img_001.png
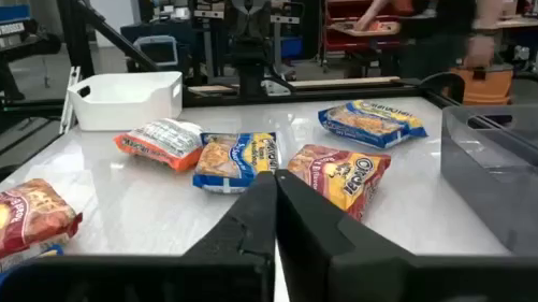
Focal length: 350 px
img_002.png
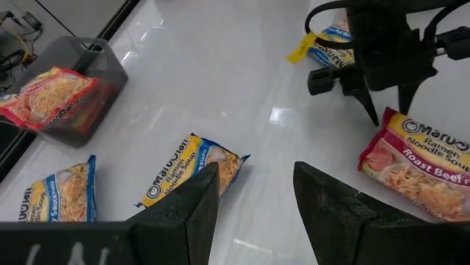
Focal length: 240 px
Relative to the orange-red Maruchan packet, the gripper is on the left.
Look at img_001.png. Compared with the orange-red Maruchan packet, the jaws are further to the right in the image.
